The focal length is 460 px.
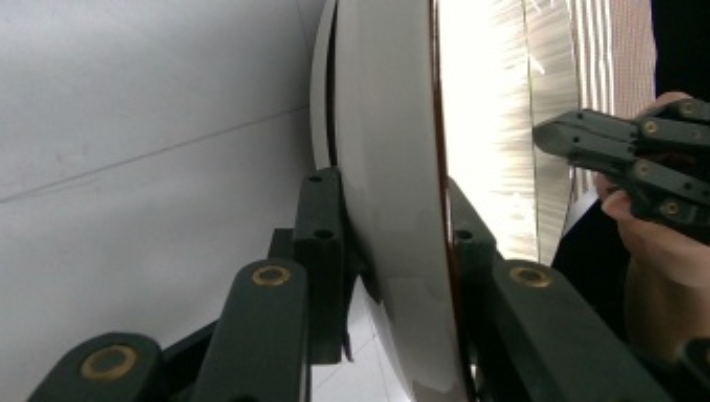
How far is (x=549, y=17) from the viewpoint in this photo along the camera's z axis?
227mm

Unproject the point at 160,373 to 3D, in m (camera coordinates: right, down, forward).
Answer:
(-0.025, 0.022, 0.057)

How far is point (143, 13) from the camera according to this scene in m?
0.120

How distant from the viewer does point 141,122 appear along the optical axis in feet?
0.399

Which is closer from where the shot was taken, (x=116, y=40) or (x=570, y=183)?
(x=116, y=40)

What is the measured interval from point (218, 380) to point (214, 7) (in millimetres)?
120

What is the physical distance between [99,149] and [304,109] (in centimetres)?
7.3

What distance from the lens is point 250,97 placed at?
5.81 inches

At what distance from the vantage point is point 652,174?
21.4 centimetres

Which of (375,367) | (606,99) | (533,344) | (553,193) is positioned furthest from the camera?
(606,99)

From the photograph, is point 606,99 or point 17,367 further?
point 606,99

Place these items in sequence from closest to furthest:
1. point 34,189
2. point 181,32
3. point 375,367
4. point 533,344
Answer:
point 533,344
point 34,189
point 181,32
point 375,367

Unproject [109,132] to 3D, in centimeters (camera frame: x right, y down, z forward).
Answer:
(-6.5, -1.8, 11.6)

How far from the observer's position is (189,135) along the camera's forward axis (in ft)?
0.435

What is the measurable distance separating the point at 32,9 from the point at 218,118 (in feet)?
0.179

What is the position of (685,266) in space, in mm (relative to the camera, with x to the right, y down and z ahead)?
(195, 39, 280)

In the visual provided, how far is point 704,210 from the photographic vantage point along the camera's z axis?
8.48 inches

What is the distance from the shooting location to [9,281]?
0.102 metres

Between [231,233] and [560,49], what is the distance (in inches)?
7.42

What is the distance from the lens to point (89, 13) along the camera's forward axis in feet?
0.361

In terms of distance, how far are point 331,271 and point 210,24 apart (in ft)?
0.315

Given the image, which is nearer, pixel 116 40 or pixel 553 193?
pixel 116 40
